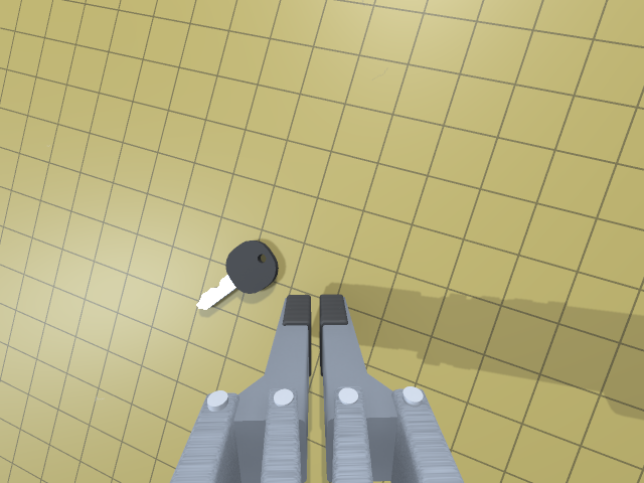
**At what distance from the camera does pixel (56, 247) appear, in millimetres? Answer in JSON.**
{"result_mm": 158}

**Farther one, pixel (185, 95) or pixel (622, 89)? Answer in JSON.**
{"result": "pixel (185, 95)"}

**camera to the key seen at (244, 273) distance pls
Give it in millimetres. Answer in JSON.**
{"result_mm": 134}

**What's the camera's distance to pixel (417, 175), in millimetres? Answer in JSON.**
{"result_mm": 122}

**Find the distance between pixel (513, 72) and the camera. Give it in millimetres. Answer in JSON.**
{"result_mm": 115}

**From where this photo was taken, how far away is pixel (184, 329), in millimetres? Answer in JSON.**
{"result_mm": 144}

**How far apart, point to point, are pixel (184, 329) and pixel (56, 247), in millimetres? Answer in JSON.**
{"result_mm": 85}

**What's the range from the camera to pixel (87, 121), in millimetres? Answer in JSON.**
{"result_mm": 153}

